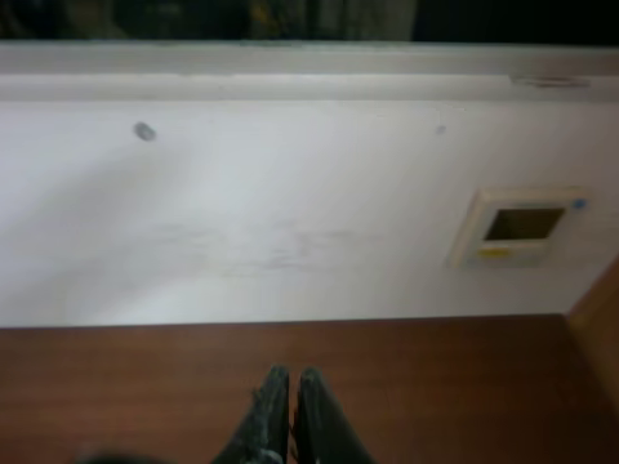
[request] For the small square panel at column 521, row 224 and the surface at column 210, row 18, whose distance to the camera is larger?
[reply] The small square panel at column 521, row 224 lies farther out.
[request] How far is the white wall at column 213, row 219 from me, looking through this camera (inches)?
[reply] The white wall at column 213, row 219 sits about 18.3 in away.
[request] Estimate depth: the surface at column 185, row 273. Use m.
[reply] Approximately 0.530 m.
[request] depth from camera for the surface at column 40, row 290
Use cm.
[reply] It's 53.7 cm away.
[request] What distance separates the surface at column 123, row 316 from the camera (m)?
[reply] The surface at column 123, row 316 sits about 0.593 m away.
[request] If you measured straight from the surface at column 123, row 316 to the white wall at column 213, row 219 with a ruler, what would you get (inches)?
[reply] My estimate is 9.7 in.
